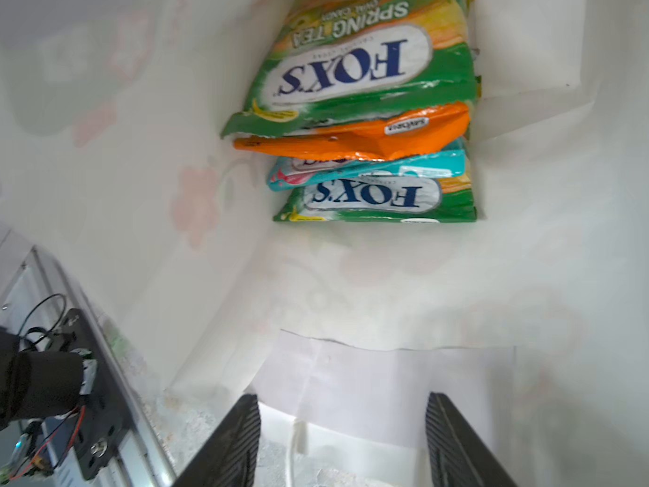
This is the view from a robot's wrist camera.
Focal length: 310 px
(1) Q: fingertip offset to the teal packet at x=292, y=172 in gripper frame (cm)? No need to be exact. Write numbers in words.
Solution: three centimetres to the left, two centimetres up and fifteen centimetres forward
(2) In the wrist view, how should the gripper be shifted to sit in line with the green packet at x=367, y=197 (cm)? No need to be exact. Write numbers in words.
Solution: two centimetres to the right and one centimetre up
(3) How far is the glossy orange packet at x=420, y=131 in front of your fingers, counting only the direction they point (cm)? No need to be exact. Write numbers in words.
Solution: ten centimetres
(4) what's the in-plane offset to the glossy orange packet at x=420, y=131 from the tool tip's line
(in cm) No need to be exact. Write numbers in words.
Solution: four centimetres to the right and six centimetres up
(5) What's the approach-axis offset to the green packet at x=367, y=197 from the fingertips (cm)? No need to be exact. Write numbers in words.
Solution: fourteen centimetres
